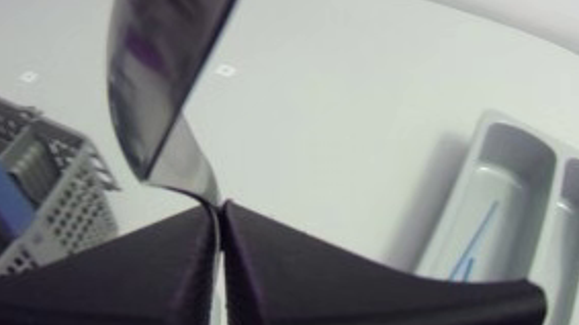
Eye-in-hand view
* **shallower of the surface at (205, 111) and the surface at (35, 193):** The surface at (35, 193).
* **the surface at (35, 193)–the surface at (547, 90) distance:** 22.3 in.
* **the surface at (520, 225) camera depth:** 15.4 in.
